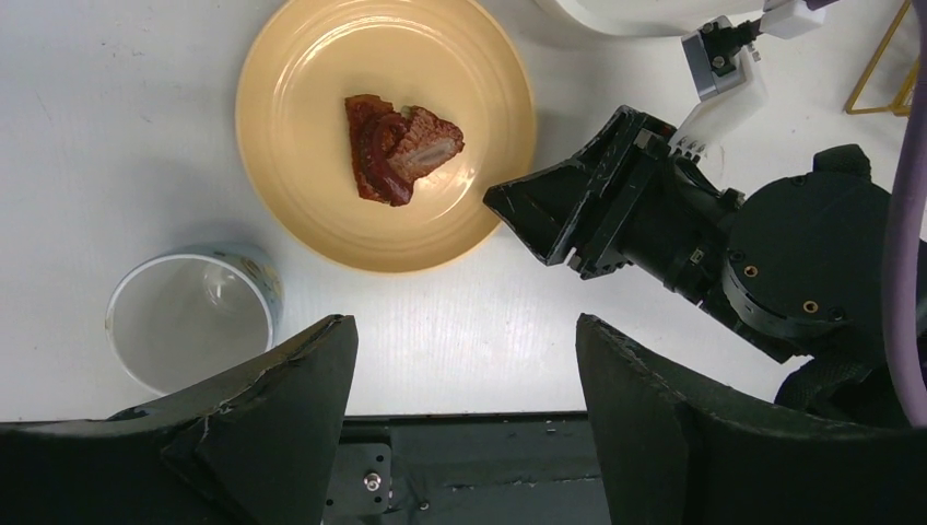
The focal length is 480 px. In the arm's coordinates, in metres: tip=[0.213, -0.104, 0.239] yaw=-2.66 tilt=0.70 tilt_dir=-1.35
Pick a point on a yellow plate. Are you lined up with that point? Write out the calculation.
Yellow plate: at (417, 51)
Where the gripper would land if lowered vertically: (406, 235)
Gap right in the picture ≈ 0.009 m
Gap up in the picture ≈ 0.128 m
Picture right, in the arm's axes = (cos(yaw), sin(yaw)) = (cos(-2.66), sin(-2.66)) = (-0.886, -0.463)
Picture up, in the arm's axes = (-sin(yaw), cos(yaw)) = (0.463, -0.886)
Move = gap right · picture right + gap up · picture up = 0.009 · (-0.886, -0.463) + 0.128 · (0.463, -0.886) = (0.051, -0.118) m
New position = tip + move = (0.213, -0.104) + (0.051, -0.118) = (0.264, -0.222) m
Length of the move = √(0.051² + (-0.118)²) = 0.129 m
Lined up (within 0.02 m)? 0.129 ≥ 0.02, so no
